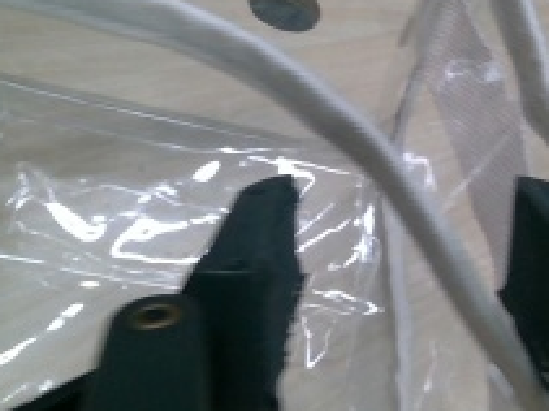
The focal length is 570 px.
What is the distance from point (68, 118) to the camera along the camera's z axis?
309 mm

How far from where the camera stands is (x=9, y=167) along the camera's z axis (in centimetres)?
28.9

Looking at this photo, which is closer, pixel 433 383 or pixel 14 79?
pixel 433 383

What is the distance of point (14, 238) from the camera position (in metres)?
0.275

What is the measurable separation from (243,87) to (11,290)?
0.532 feet

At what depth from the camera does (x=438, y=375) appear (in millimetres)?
283

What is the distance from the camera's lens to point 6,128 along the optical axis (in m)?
0.298

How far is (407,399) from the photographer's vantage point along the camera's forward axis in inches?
10.80

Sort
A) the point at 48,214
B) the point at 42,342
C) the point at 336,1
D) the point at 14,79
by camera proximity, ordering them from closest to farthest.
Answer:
the point at 42,342, the point at 48,214, the point at 14,79, the point at 336,1

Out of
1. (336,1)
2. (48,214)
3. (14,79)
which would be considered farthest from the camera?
(336,1)

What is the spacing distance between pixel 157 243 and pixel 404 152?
0.519ft

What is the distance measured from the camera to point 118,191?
0.295 metres

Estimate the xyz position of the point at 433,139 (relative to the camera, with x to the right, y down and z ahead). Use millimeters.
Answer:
(103, -43, 354)

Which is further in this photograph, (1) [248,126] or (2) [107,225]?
(1) [248,126]

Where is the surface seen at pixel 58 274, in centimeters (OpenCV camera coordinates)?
(-9.5, 3.1, 27.0)

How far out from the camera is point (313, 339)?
280 millimetres

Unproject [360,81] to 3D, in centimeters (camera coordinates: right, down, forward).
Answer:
(5.7, -8.1, 36.5)

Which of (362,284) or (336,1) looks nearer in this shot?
(362,284)

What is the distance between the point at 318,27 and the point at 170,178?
15.5 cm

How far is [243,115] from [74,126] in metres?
0.089

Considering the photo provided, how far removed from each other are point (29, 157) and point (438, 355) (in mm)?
228

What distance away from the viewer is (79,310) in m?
0.265

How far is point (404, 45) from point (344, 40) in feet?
0.150
